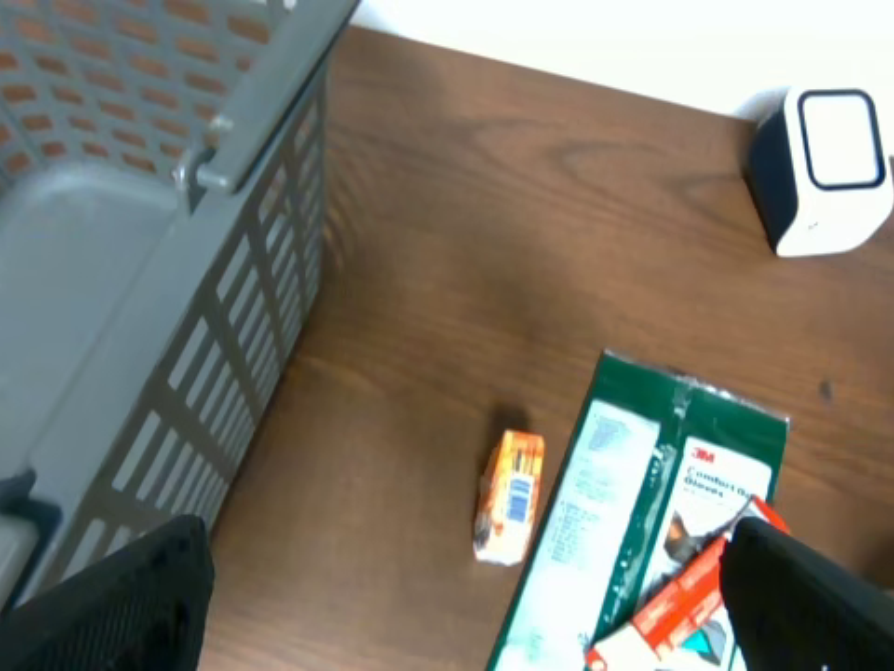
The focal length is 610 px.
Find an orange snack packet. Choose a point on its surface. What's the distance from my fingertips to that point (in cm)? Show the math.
Where the fingertips would meet: pixel (455, 550), depth ≈ 9.5 cm
Orange snack packet: pixel (505, 515), depth ≈ 35.5 cm
Forward = object depth - fingertip depth = 35.5 - 9.5 = 26.0 cm
Right of the fingertips ≈ 2.7 cm
Down from the fingertips ≈ 7.1 cm
Straight-line distance = sqrt(forward^2 + right^2 + down^2) = sqrt(26.0^2 + 2.7^2 + 7.1^2) = 27.1 cm
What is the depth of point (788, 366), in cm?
47.9
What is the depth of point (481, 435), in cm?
42.8
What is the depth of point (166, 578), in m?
0.085
